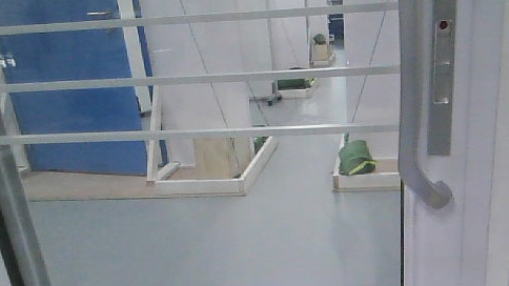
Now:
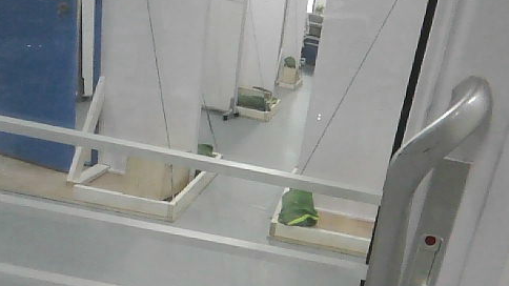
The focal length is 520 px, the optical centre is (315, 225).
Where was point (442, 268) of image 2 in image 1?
[454, 41]
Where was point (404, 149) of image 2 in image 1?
out of view
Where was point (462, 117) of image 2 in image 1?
out of view
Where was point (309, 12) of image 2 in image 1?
out of view
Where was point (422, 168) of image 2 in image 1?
out of view
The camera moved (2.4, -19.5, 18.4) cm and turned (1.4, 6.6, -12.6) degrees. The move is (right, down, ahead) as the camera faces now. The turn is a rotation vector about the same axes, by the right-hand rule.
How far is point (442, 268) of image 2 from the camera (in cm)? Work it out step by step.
Same point in image 1: (454, 41)
Lens distortion: small
Corrected for the turn = (454, 41) rotated by (-1.4, -6.6, 12.6) degrees = (425, 87)
Disparity in y = 87 − 268 = -181 px
Pixels from centre = 87 − 225 = -138 px
Depth = (focal length × move down − pixels from centre × move ahead) ÷ disparity = (520 × (-19.5) − (-138) × 18.4) ÷ (-181) = (-10140 − (-2539.2)) ÷ (-181) = -7600.8 ÷ (-181) = 42.0 cm
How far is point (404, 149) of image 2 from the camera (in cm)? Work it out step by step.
Same point in image 1: out of view, so can't triangulate
Estimated depth ≈ 35.0 cm
